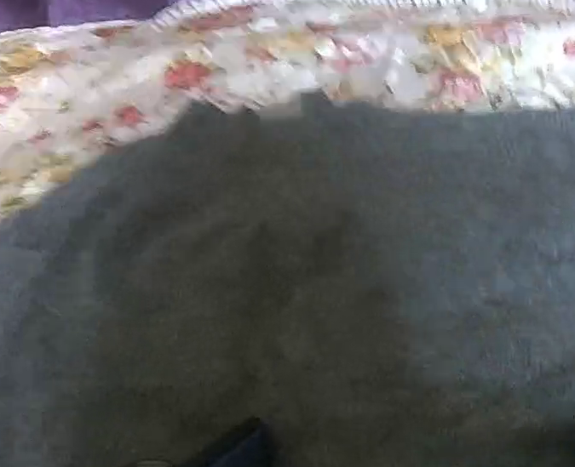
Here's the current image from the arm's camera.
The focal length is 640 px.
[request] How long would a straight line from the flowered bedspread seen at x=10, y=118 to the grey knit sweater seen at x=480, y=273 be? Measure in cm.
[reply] Approximately 24.5 cm.
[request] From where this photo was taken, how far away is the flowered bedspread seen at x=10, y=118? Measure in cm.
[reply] Close to 30.3 cm.
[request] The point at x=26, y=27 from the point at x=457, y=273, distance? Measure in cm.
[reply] They're about 36.7 cm apart.
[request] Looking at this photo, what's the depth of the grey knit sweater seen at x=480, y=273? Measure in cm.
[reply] Depth: 18.8 cm.
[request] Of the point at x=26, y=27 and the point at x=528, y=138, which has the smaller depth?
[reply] The point at x=528, y=138, it seems.
